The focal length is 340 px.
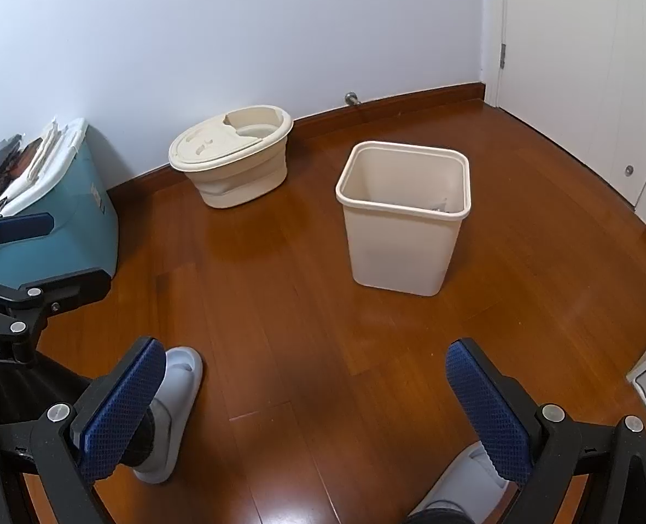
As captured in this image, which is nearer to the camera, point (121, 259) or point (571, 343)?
point (571, 343)

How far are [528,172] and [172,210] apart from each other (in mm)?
1192

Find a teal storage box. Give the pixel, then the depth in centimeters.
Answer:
(57, 197), 58.6 centimeters

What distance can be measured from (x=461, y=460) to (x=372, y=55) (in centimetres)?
124.2

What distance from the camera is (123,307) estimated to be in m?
0.78

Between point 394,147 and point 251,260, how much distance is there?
44.0 cm

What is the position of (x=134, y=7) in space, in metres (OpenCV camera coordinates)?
(-0.539, -0.728, 0.652)

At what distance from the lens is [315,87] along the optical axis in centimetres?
108.6

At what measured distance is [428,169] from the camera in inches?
26.48

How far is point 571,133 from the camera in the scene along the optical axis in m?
0.96

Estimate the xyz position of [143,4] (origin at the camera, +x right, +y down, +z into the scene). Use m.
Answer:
(-0.512, -0.739, 0.659)

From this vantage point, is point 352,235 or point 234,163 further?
point 234,163

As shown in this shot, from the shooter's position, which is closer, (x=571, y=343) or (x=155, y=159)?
(x=571, y=343)

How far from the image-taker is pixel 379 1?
0.91 meters

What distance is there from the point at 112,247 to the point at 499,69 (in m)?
1.64

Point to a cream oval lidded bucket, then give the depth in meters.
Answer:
(232, 159), 0.811 meters

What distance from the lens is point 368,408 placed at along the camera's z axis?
1.873 feet

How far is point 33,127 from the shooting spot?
0.73m

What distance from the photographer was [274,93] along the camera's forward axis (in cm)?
104.9

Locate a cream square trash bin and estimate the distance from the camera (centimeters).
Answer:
(396,252), 62.9 centimeters
